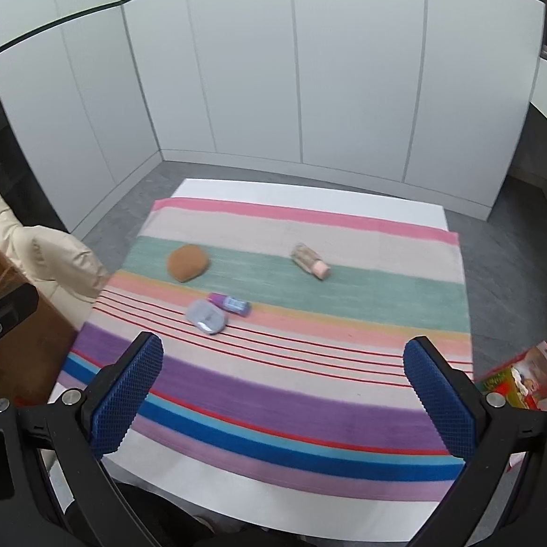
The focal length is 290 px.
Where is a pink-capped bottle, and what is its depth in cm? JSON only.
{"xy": [311, 262], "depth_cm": 40.3}
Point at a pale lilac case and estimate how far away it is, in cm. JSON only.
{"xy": [207, 316], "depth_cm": 36.3}
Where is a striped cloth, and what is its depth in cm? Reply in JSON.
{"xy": [280, 380], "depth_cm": 31.2}
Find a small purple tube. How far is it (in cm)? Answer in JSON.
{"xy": [229, 303], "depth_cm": 36.8}
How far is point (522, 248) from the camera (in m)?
0.958
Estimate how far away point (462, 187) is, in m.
1.033
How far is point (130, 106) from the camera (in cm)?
124.8
